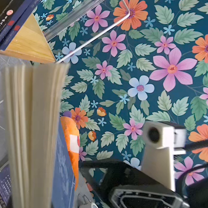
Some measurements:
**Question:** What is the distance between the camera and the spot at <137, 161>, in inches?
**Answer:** 34.6 in

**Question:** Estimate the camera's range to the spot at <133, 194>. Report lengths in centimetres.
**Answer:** 26.9 cm

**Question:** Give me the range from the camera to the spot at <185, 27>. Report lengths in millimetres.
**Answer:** 827 mm

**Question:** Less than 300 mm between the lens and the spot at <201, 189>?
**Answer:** no

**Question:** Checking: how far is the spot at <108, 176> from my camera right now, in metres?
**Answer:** 0.338 m

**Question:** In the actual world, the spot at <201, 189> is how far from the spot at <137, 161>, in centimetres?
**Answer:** 53.2 cm

